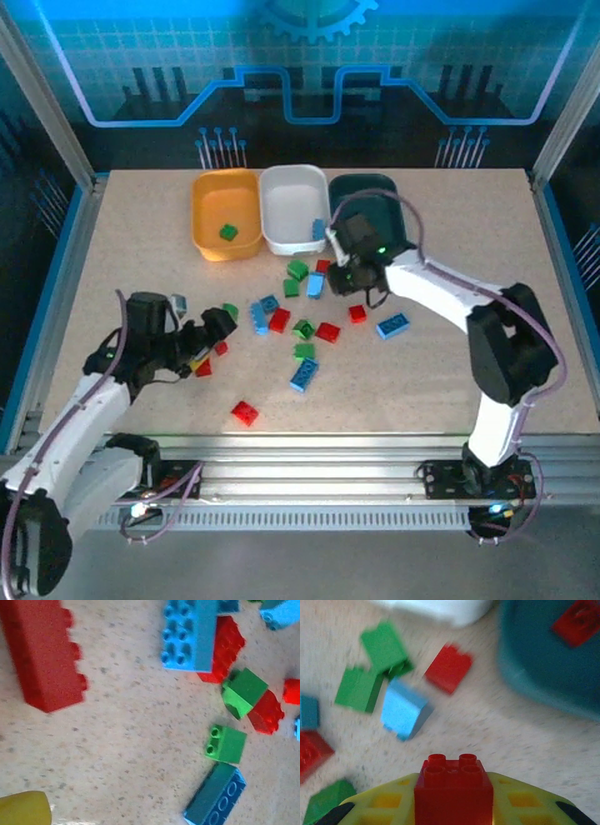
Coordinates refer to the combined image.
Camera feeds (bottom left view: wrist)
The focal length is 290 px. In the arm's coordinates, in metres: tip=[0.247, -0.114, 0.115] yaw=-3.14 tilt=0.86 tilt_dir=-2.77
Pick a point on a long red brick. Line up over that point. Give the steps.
Long red brick: pixel (39, 636)
Where the gripper would land: (57, 737)
Error right in the picture ~ -0.017 m
Error up in the picture ~ 0.056 m
Picture right, in the arm's axes = (cos(yaw), sin(yaw)) = (cos(-3.14), sin(-3.14)) = (-1.000, -0.002)
Picture up, in the arm's axes = (-sin(yaw), cos(yaw)) = (0.002, -1.000)
Move = error right * picture right + error up * picture up = -0.017 * (-1.000, -0.002) + 0.056 * (0.002, -1.000) = (0.017, -0.056) m
Target = tip + move = (0.247, -0.114) + (0.017, -0.056) = (0.264, -0.170) m
Distance to move = sqrt(0.017**2 + (-0.056)**2) = 0.059 m
Lined up before moving (within 0.02 m)? 0.059 >= 0.02, so no
